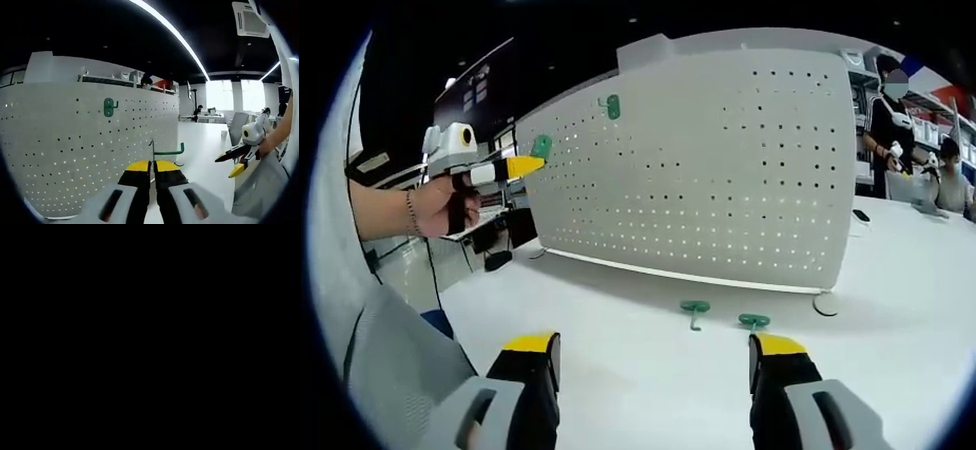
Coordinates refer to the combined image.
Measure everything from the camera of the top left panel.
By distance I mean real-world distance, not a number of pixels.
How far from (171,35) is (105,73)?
7.094ft

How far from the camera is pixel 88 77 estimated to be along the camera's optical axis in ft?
5.848

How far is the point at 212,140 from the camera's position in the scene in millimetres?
794

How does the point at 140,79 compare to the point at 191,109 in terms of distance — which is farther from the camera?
the point at 191,109

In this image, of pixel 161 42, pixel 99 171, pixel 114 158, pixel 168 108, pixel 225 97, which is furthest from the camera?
pixel 225 97

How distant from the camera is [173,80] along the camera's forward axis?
5137 mm

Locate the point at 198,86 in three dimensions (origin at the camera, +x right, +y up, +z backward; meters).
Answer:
(2.761, 1.601, -5.129)

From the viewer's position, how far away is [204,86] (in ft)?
16.100

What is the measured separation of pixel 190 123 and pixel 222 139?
1.019 meters

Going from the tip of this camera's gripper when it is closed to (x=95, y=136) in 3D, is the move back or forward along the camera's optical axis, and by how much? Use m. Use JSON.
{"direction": "forward", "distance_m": 0.071}

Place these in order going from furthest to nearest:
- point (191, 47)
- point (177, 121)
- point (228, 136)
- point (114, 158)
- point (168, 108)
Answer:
point (191, 47) > point (228, 136) > point (177, 121) > point (168, 108) > point (114, 158)

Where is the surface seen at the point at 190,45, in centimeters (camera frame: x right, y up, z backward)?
(123.5, 213.3, -231.9)

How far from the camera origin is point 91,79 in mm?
1988

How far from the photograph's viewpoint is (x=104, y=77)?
207.4 cm

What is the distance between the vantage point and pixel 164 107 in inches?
15.79

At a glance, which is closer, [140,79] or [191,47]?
[191,47]

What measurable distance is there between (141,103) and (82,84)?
0.181 meters

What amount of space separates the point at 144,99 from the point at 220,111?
18.438 ft

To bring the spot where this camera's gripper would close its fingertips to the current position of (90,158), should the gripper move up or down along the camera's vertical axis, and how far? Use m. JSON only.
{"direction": "down", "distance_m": 0.053}

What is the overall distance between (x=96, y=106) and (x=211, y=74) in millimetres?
5464

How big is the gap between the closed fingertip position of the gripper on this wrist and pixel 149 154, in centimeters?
23.7

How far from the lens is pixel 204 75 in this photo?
14.401 ft

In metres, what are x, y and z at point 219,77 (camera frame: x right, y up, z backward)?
(3.843, 2.002, -4.258)

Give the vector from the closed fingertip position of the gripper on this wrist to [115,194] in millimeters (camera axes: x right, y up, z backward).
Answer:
(-21, -2, 79)

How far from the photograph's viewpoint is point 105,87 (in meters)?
0.212

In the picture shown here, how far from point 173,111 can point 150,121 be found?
17.2 cm

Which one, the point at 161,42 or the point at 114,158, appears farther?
the point at 161,42
